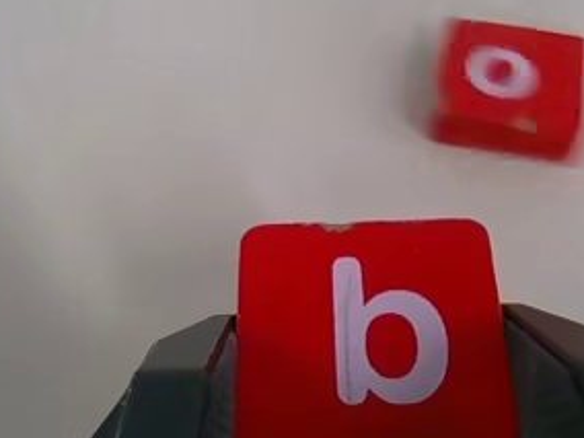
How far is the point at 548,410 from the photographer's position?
0.078 m

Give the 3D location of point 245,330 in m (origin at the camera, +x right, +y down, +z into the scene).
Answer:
(-0.006, 0.013, 0.098)

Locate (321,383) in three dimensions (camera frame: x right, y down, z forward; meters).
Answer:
(0.003, 0.019, 0.092)

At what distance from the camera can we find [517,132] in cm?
17.3

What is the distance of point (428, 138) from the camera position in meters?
0.182

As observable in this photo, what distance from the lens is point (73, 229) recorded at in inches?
7.01

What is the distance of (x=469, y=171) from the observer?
0.177 meters

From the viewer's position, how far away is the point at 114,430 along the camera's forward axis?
0.231 feet

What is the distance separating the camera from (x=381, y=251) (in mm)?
101

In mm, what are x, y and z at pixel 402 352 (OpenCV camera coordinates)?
(13, 16, 93)

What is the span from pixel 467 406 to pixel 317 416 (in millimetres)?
17

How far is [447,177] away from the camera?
17.6 centimetres

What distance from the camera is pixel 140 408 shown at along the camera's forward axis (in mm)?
72
